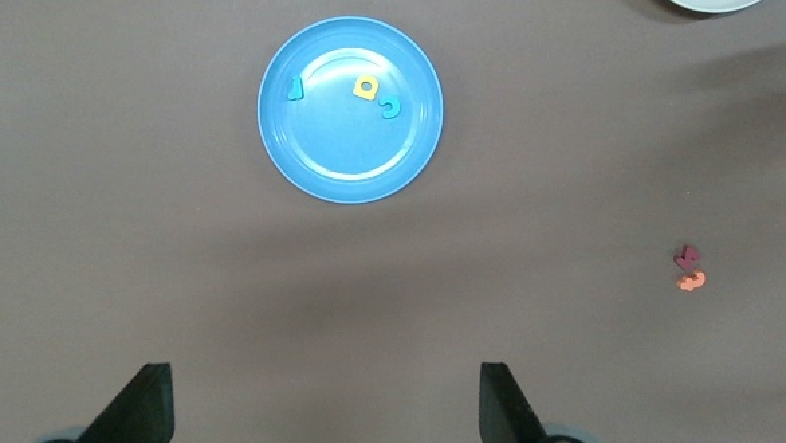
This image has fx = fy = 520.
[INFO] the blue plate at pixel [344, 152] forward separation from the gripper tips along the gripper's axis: 42.1 centimetres
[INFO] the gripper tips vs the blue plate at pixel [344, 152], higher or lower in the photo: lower
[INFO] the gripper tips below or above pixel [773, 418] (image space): above
